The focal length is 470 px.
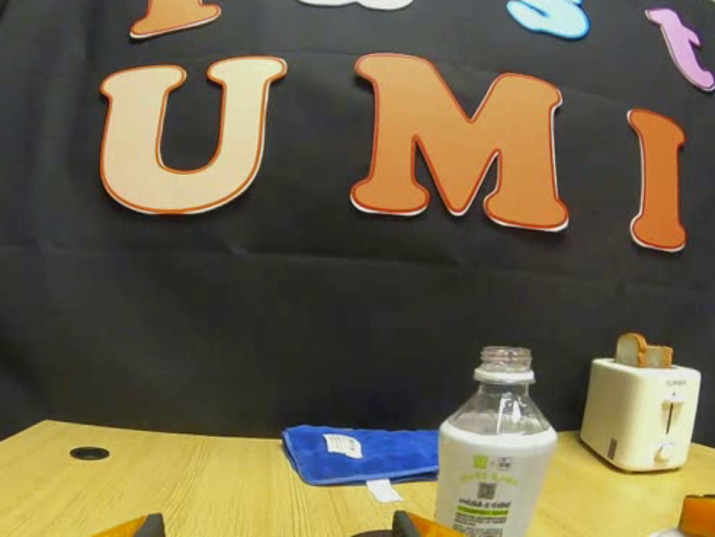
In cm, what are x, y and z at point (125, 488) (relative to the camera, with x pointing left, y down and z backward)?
(25.6, 27.9, -42.1)

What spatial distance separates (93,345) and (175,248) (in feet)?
0.687

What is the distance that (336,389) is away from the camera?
673 mm

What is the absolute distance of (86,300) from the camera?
603mm

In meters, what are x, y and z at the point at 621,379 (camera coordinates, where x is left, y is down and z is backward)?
(-0.397, 0.165, -0.590)

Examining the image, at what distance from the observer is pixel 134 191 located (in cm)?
63.4

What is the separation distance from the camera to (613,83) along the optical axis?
0.766 metres

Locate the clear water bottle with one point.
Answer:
(496, 450)

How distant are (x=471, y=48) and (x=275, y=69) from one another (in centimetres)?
35.2

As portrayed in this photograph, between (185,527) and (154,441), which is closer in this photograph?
(185,527)

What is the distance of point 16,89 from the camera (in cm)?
60.1

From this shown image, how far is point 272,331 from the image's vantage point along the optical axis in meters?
0.660

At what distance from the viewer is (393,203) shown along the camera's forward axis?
0.699 metres

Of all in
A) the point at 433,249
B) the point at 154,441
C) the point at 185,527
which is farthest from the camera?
the point at 433,249

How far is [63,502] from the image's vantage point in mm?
357

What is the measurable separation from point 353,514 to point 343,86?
2.260ft

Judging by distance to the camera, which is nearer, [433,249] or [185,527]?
[185,527]

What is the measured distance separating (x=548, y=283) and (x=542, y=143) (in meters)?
0.262
